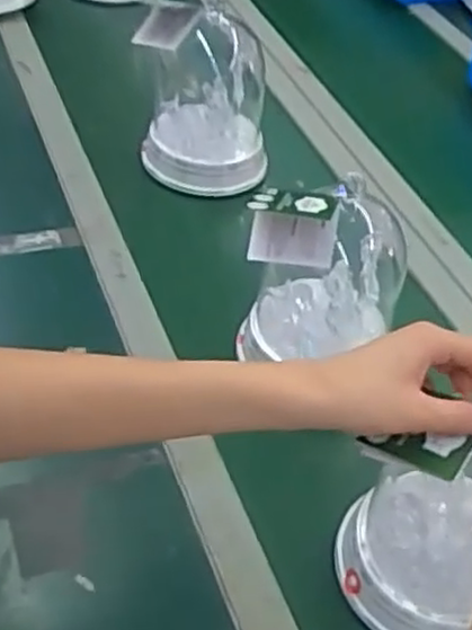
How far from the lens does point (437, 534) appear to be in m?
0.598

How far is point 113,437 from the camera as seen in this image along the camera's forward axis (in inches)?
18.39

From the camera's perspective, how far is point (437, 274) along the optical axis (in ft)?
3.014

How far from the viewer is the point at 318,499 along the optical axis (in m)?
0.660

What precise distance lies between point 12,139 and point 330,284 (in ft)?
1.595

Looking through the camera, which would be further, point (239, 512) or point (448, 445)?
point (239, 512)

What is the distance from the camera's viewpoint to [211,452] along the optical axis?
65.0 centimetres

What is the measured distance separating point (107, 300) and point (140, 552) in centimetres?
31.4

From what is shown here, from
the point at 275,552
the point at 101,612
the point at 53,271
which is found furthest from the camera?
the point at 53,271

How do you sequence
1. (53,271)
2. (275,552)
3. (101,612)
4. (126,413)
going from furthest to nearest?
(53,271) > (275,552) > (101,612) > (126,413)

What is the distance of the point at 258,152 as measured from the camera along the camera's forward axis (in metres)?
0.995

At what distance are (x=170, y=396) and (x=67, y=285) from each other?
418 mm

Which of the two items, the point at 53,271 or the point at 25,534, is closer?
the point at 25,534

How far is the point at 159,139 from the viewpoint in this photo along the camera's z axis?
99.8 centimetres

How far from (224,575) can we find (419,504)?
166 mm

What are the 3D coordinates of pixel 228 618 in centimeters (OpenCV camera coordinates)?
(-0.5, 22.3, 56.6)

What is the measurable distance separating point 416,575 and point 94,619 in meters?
0.240

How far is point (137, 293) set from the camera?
0.842 meters

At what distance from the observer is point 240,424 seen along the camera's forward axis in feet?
1.559

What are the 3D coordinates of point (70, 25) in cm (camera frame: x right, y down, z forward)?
(-27.1, -47.5, 137.8)

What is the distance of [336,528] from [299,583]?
5.4 cm

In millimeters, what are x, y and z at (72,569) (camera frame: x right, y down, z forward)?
(-122, 193, 592)

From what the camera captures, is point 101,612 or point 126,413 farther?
point 101,612
